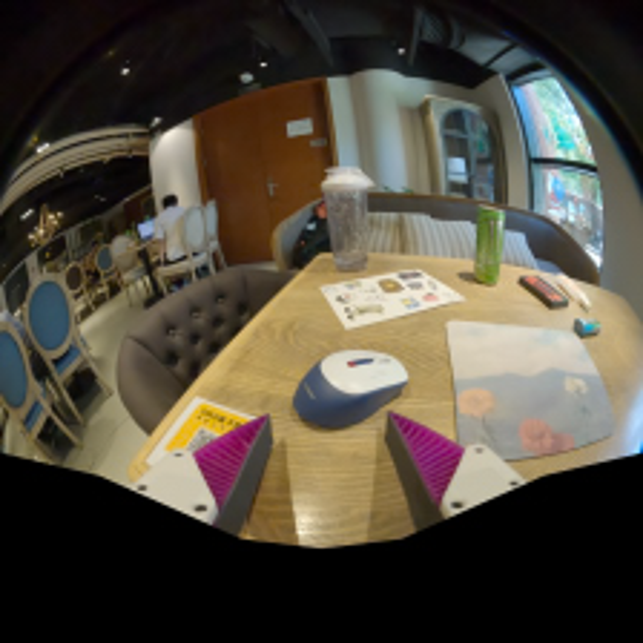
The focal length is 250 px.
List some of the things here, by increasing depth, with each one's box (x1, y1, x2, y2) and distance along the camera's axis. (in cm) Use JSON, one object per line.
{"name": "blue and white computer mouse", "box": [293, 350, 408, 428], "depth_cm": 20.5}
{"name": "yellow and white card", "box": [146, 396, 255, 465], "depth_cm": 22.3}
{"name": "green can", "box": [474, 204, 505, 284], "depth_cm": 35.4}
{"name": "white sticker sheet", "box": [322, 270, 465, 330], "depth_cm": 41.1}
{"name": "clear plastic bottle", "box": [322, 166, 373, 273], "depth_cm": 42.3}
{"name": "brown tufted leather chair", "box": [118, 267, 293, 433], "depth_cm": 55.8}
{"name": "striped cushion", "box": [402, 215, 537, 270], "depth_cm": 114.7}
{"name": "striped cushion", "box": [367, 212, 402, 253], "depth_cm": 129.2}

